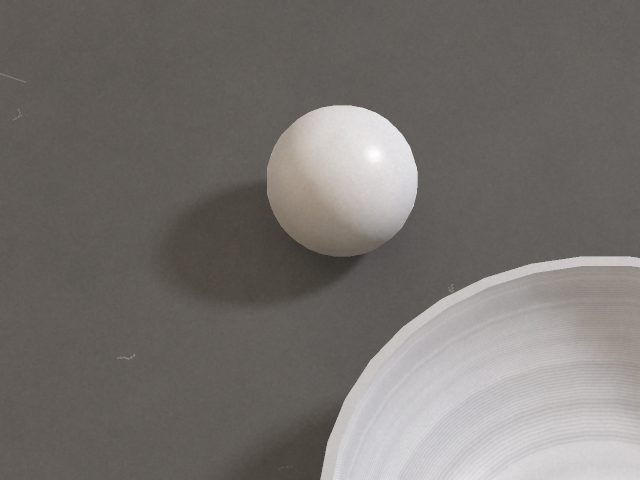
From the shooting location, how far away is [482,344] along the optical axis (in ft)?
1.95

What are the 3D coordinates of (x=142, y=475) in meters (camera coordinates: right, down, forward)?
(-0.047, 0.062, 0.597)

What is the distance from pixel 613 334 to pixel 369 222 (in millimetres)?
72

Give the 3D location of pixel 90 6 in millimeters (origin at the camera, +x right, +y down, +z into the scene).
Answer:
(-71, -72, 693)

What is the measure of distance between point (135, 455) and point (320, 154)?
0.312 feet

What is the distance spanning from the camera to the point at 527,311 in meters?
0.59

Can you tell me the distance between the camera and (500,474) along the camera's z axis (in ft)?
1.95

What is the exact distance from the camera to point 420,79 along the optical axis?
0.68 meters

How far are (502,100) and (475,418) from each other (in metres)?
0.12

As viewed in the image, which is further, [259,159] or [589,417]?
[259,159]

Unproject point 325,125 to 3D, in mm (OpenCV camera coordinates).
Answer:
(2, -31, 614)

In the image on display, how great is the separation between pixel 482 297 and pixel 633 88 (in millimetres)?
122

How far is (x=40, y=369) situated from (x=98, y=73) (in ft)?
0.35

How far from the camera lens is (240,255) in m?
0.64

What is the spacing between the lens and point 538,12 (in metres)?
0.69

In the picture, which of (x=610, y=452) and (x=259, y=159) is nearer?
(x=610, y=452)

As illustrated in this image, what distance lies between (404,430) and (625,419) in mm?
62

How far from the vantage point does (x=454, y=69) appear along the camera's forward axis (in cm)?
68.0

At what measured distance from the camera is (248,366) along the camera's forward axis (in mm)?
618

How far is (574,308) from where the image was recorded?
0.60 metres
